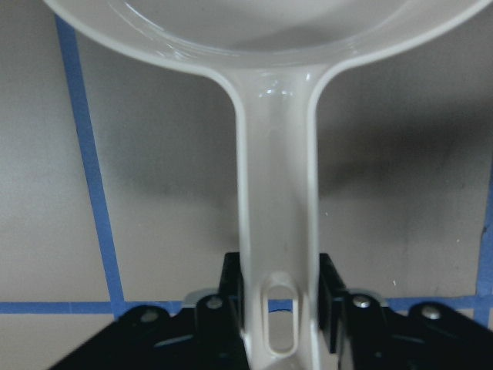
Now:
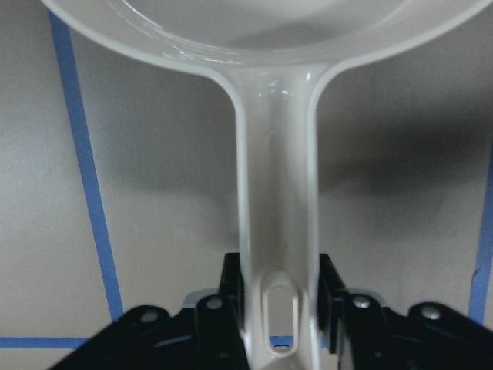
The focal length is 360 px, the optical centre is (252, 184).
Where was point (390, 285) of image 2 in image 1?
[395, 244]
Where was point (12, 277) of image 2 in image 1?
[5, 237]
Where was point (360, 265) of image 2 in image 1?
[365, 222]
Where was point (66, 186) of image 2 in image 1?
[61, 139]
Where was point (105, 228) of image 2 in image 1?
[101, 184]
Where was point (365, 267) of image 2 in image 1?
[369, 224]
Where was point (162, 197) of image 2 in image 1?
[159, 150]
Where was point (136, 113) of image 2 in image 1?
[133, 60]
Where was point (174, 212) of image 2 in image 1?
[172, 166]
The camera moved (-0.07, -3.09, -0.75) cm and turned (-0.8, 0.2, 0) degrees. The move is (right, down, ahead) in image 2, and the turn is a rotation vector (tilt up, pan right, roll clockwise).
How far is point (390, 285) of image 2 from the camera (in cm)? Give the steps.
In image 1: (395, 244)
Lens distortion: small
With the camera's turn undone = (395, 244) rotated by (0.8, -0.2, 0) degrees = (393, 239)
Shift in y = 239 − 285 = -46 px
Pixels from centre = 239 − 184 = 55 px
Depth = (focal length × move down − pixels from centre × move ahead) ÷ shift = (360 × (-3.09) − 55 × (-0.75)) ÷ (-46) = (-1112.4 − (-41.25)) ÷ (-46) = -1071.15 ÷ (-46) = 23.3 cm
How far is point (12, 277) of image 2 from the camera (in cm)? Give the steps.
In image 1: (5, 237)
Lens distortion: small
With the camera's turn undone = (5, 237) rotated by (0.8, -0.2, 0) degrees = (4, 232)
Shift in y = 232 − 277 = -45 px
Pixels from centre = 232 − 184 = 48 px
Depth = (focal length × move down − pixels from centre × move ahead) ÷ shift = (360 × (-3.09) − 48 × (-0.75)) ÷ (-45) = (-1112.4 − (-36)) ÷ (-45) = -1076.4 ÷ (-45) = 23.9 cm
